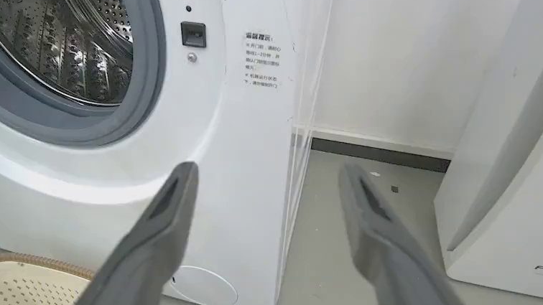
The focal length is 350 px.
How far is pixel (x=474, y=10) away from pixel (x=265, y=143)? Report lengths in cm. 57.9 cm
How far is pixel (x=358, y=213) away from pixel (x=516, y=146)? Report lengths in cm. 53.6 cm
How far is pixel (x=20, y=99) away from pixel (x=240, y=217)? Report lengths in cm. 34.6 cm
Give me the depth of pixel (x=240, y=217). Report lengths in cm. 42.5 cm
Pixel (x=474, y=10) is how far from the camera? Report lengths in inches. 26.7 in
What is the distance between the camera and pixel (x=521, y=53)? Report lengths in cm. 50.2 cm
